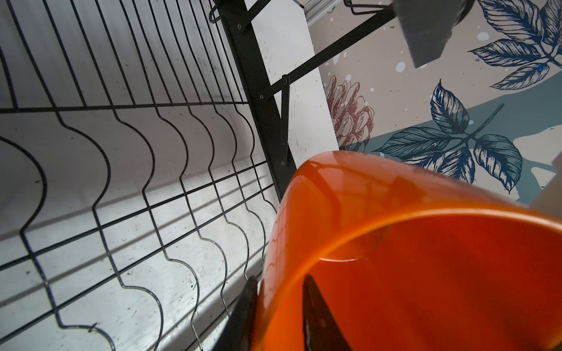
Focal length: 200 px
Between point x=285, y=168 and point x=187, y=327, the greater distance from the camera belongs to point x=285, y=168.
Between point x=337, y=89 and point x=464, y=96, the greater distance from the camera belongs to point x=337, y=89.
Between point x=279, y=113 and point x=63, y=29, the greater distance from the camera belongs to point x=279, y=113.
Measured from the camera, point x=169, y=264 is 20 centimeters away.
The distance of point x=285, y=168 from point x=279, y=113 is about 8 centimeters.
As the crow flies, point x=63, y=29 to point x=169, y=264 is 21 centimeters.
